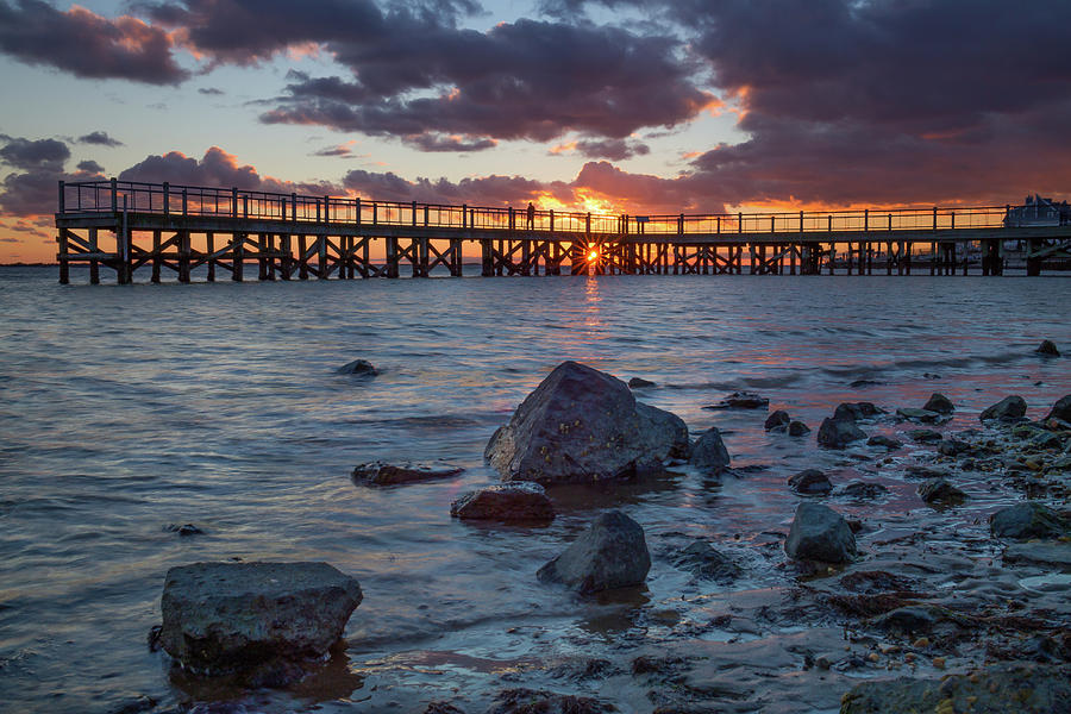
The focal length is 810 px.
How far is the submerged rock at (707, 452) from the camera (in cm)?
575.8
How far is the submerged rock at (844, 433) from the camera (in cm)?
645.7
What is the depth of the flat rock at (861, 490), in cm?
496.9
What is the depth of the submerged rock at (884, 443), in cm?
628.5
